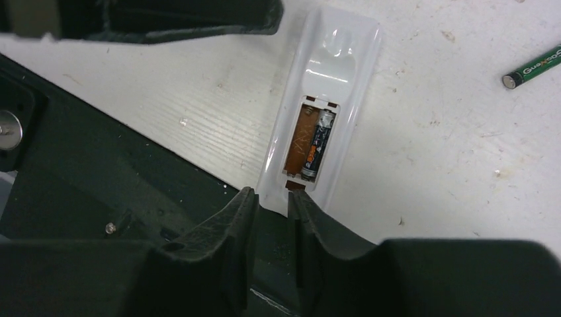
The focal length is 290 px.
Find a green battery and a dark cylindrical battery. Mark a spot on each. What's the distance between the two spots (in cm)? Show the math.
Green battery: pixel (542, 59), depth ≈ 16.7 cm
Dark cylindrical battery: pixel (324, 125), depth ≈ 17.5 cm
Offset in the image plane ≈ 13.3 cm
Depth offset = 17.5 - 16.7 = 0.8 cm
Total distance = √(offset in the image plane² + depth offset²) = √(13.3² + 0.8²) = 13.3 cm
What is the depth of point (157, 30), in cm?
8.4
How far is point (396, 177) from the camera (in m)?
0.195
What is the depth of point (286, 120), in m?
0.192
